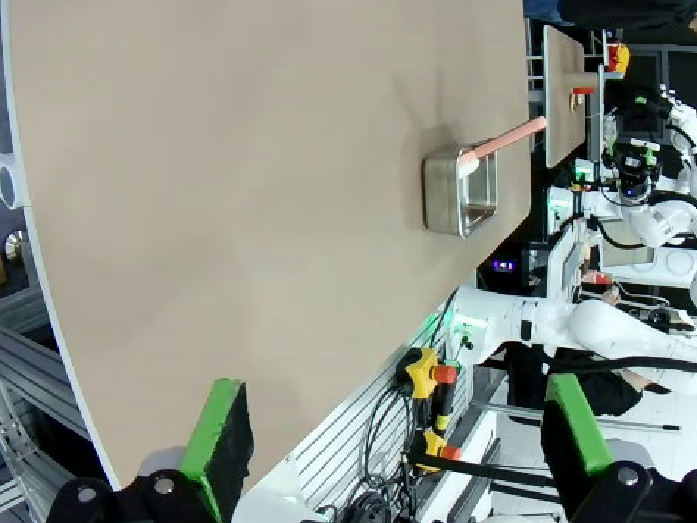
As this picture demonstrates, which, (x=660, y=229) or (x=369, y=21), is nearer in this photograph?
(x=369, y=21)

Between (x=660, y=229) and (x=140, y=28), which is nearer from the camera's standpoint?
(x=140, y=28)

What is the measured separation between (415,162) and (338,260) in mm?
212

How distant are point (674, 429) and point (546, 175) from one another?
189.2 centimetres

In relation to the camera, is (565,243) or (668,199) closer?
(668,199)

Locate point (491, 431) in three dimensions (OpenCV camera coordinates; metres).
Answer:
(0.436, 0.529, 1.557)

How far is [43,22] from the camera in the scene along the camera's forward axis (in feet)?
0.84

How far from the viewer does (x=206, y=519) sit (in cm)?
10.1

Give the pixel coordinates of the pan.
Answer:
(459, 188)

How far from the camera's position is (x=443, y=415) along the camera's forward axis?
1.16 meters

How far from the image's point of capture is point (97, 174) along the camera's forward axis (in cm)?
30.9

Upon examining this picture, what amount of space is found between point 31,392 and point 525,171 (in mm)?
1107

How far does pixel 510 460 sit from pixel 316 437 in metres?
2.49

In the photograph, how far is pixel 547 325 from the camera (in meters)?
1.15

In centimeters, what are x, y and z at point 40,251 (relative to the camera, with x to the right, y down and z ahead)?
(-18.2, -0.4, 28.0)

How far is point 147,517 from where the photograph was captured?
10.5 cm

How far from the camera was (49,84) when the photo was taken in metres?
0.27

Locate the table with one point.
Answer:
[213, 100]

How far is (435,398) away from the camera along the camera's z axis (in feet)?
3.84
